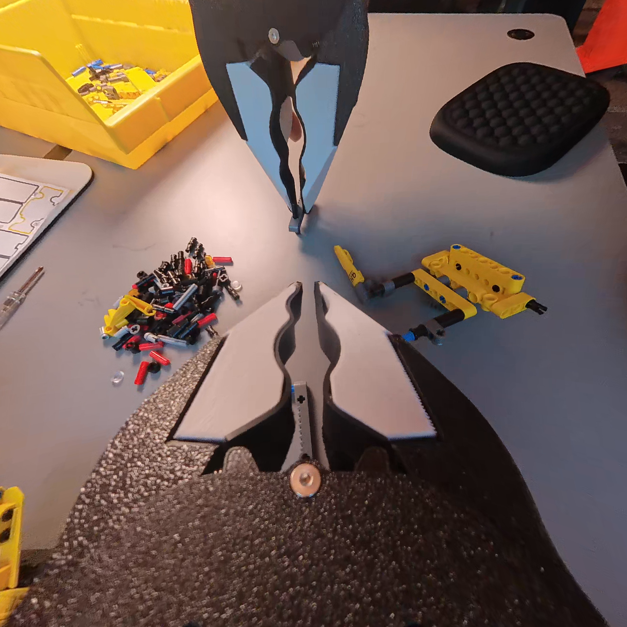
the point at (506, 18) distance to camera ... 16.0 inches
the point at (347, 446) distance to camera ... 2.9 inches
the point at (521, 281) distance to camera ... 5.9 inches
